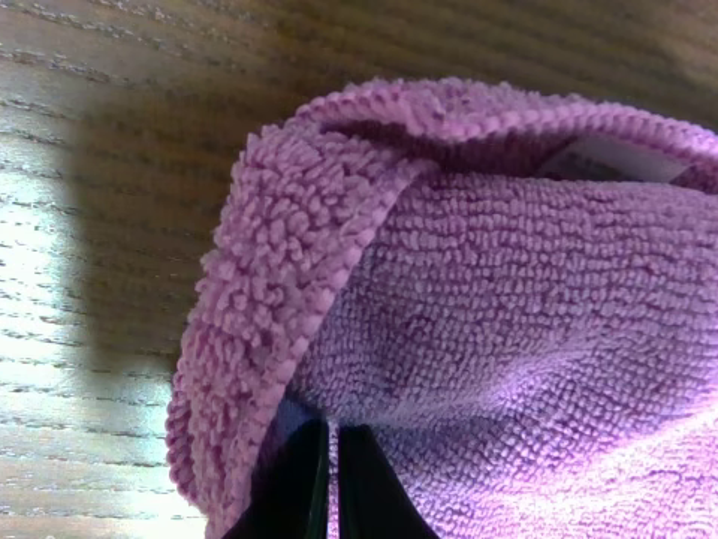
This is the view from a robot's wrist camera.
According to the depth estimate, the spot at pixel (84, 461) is 87 mm from the camera.
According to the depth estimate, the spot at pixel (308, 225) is 67 mm from the camera.
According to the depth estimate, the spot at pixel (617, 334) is 89 mm from the camera.
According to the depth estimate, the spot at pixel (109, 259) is 72 mm from the camera.
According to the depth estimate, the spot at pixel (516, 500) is 107 mm from the camera.
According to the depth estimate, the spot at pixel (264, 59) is 66 mm from the camera.
